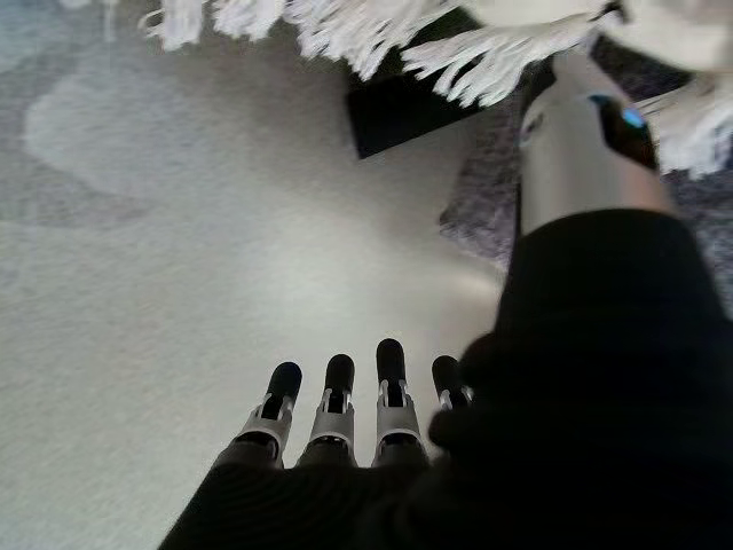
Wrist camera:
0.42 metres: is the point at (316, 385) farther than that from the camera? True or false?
True

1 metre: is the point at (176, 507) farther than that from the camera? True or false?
False

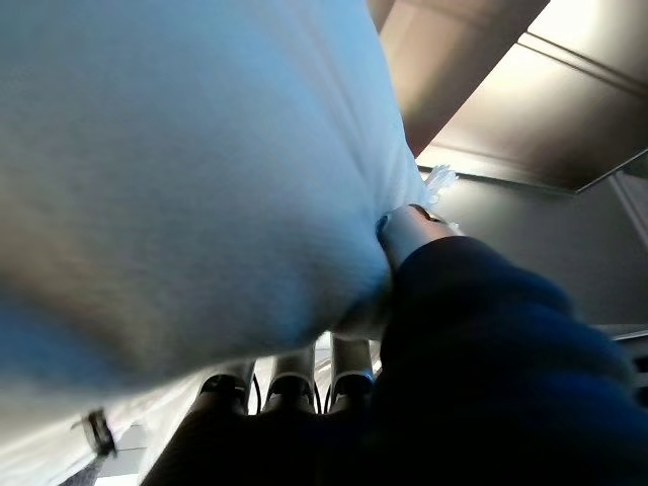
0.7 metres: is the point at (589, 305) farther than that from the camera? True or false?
True

